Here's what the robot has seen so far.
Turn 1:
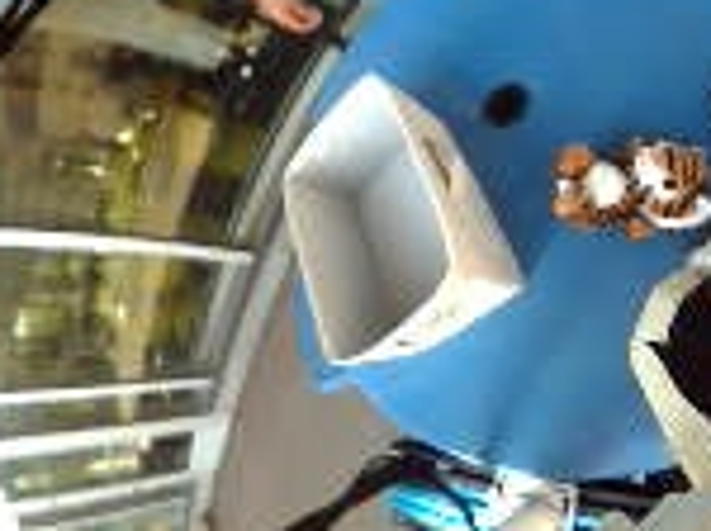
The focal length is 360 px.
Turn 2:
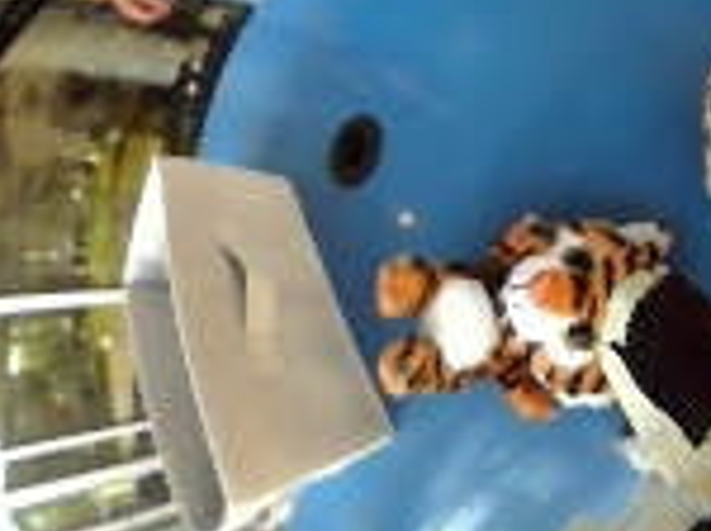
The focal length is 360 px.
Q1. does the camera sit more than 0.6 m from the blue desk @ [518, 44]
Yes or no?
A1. no

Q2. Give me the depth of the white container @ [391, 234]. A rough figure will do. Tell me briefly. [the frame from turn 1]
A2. It's about 0.6 m away.

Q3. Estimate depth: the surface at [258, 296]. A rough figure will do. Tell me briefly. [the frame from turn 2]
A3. Around 0.3 m.

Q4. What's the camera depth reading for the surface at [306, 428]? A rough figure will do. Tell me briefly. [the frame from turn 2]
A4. Looks like 0.3 m.

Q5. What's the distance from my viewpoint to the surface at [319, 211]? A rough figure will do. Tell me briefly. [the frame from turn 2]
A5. The camera is 0.4 m from the surface at [319, 211].

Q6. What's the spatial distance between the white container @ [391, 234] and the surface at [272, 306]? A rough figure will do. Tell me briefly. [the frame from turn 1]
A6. That's roughly 2.0 m.

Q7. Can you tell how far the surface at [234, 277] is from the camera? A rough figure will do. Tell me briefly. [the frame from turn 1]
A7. I'd say 2.4 m.

